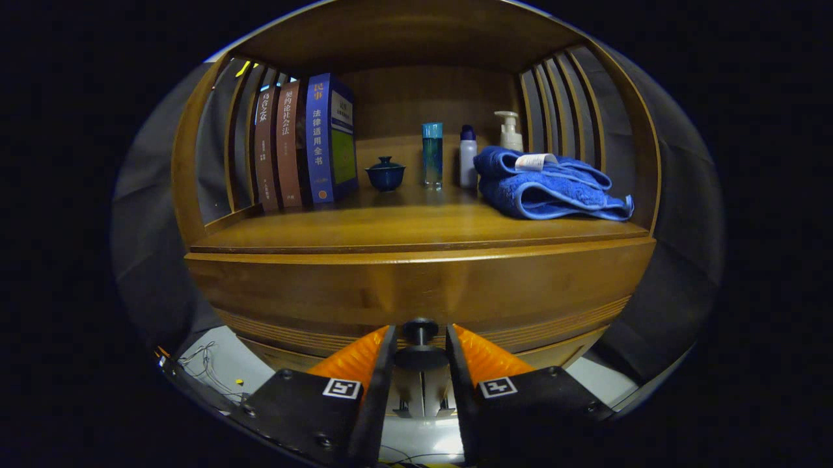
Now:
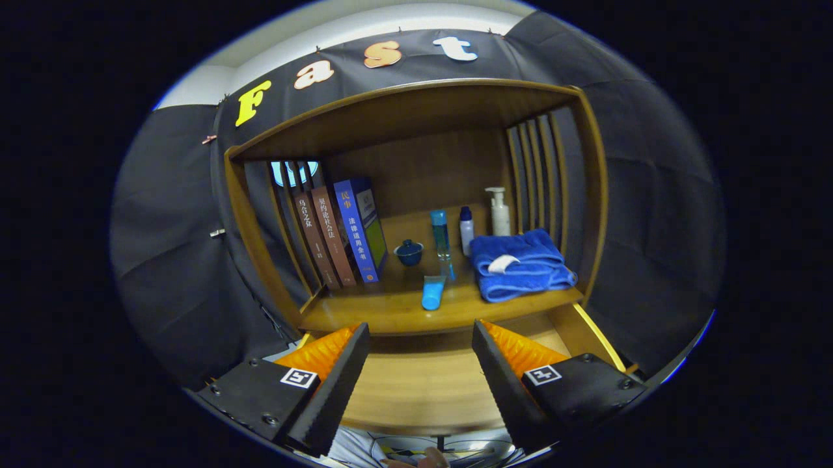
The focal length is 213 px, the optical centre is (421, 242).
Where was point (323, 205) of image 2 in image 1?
[289, 98]
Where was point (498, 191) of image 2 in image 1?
[511, 115]
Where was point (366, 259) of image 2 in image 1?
[322, 165]
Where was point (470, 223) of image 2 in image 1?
[473, 144]
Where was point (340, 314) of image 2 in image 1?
[253, 232]
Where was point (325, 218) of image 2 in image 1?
[285, 112]
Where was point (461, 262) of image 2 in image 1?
[457, 192]
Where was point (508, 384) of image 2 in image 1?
on the gripper
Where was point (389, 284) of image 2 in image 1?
[349, 206]
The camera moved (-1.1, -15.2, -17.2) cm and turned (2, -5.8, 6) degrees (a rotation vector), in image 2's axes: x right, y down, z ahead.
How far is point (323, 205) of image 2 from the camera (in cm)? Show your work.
Same point in image 1: (289, 98)
Lens distortion: too large to triangulate
Depth ≈ 41.6 cm
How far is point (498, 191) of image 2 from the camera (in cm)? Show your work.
Same point in image 1: (511, 115)
Lens distortion: too large to triangulate
Depth ≈ 48.9 cm
